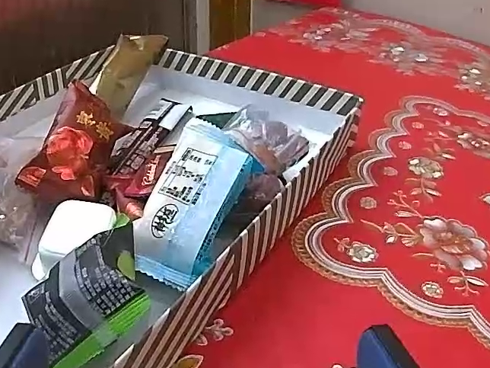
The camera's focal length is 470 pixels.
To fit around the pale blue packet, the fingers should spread 3 cm.
